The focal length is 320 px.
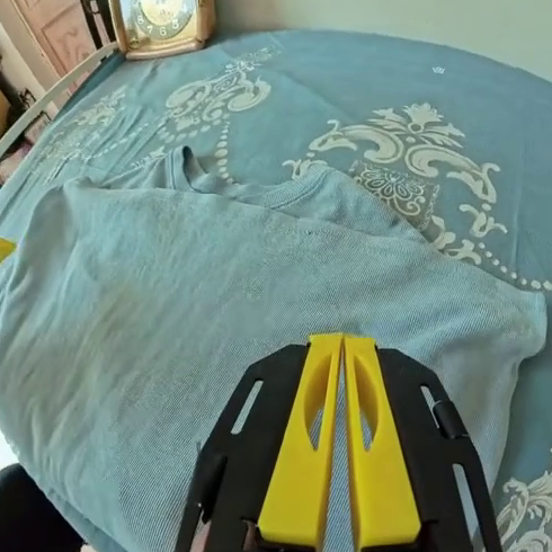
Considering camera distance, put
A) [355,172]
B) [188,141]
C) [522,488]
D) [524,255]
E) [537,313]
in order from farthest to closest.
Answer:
[188,141] > [355,172] > [524,255] > [537,313] > [522,488]

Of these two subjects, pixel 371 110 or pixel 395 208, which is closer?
pixel 395 208

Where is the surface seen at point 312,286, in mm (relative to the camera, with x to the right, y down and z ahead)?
(37, 10, 321)

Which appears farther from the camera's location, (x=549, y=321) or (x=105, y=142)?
(x=105, y=142)

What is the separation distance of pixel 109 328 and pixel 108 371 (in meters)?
0.054

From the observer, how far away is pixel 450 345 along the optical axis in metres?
0.231

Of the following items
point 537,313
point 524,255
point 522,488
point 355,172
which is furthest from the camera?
point 355,172

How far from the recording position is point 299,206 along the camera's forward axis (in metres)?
0.381

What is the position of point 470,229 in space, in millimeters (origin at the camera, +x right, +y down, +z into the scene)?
(217, -63, 319)

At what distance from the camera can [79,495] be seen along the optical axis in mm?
234

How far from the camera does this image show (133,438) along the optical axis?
0.857 feet

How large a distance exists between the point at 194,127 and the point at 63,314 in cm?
38.2

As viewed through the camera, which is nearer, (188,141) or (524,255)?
(524,255)

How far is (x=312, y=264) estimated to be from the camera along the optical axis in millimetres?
335

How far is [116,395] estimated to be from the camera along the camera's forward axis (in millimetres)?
293

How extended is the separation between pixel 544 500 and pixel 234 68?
35.10 inches

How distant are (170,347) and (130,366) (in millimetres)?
50

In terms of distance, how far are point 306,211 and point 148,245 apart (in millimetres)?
212

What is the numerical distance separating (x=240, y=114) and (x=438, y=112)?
1.078ft

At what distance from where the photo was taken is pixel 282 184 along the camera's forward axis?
41.5 centimetres

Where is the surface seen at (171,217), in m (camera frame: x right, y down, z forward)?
(-0.142, -0.081, 0.428)

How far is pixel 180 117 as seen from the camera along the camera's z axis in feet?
1.958

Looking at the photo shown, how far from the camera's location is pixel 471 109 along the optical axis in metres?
0.423
